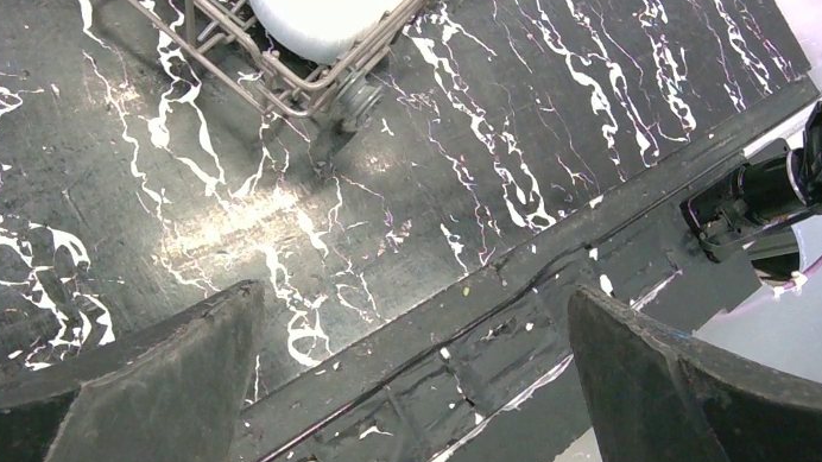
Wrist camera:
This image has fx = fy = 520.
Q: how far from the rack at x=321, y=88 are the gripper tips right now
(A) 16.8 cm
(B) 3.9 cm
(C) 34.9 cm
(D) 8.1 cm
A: A
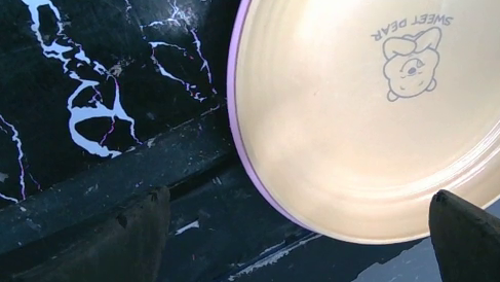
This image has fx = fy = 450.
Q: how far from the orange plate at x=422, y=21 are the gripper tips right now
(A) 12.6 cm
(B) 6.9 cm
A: A
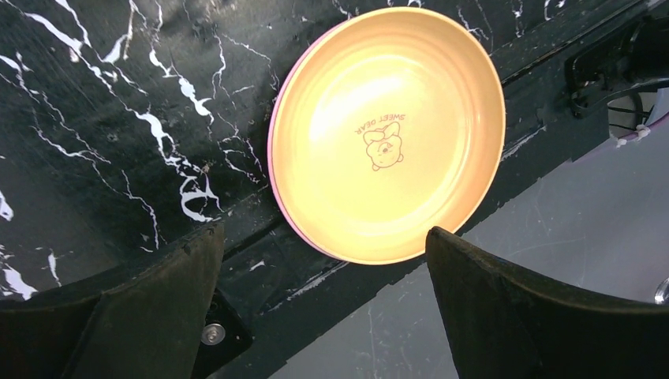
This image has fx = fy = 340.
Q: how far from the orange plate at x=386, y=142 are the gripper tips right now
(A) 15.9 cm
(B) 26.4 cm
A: A
